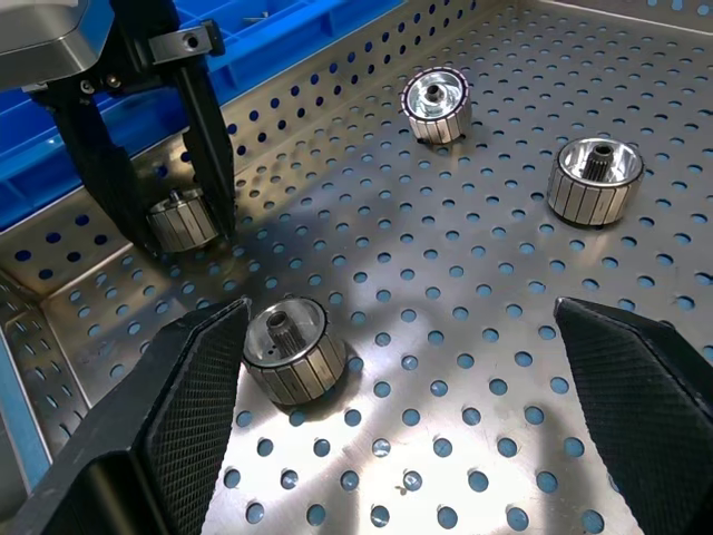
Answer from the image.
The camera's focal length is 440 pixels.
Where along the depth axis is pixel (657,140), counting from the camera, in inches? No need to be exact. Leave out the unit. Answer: 9
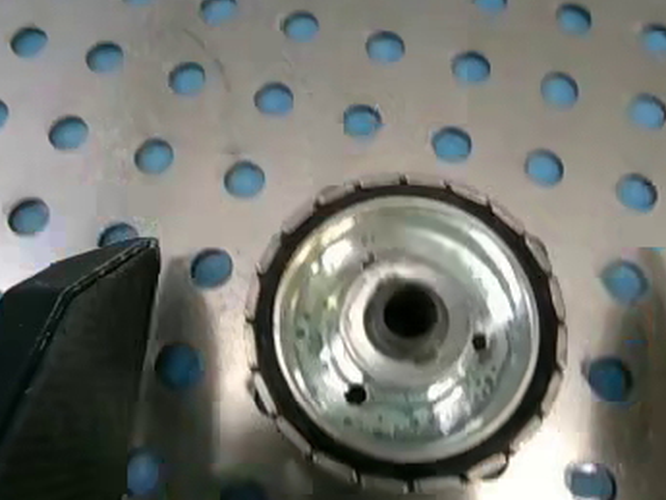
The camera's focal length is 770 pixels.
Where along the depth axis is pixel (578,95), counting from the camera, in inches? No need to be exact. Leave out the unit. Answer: 5
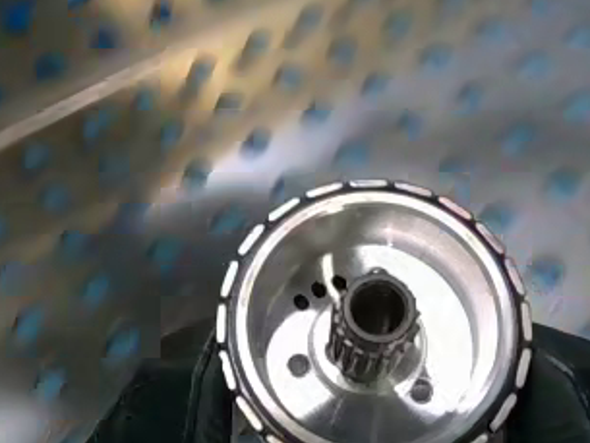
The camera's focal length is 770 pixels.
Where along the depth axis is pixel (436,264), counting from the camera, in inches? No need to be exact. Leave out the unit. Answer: 4
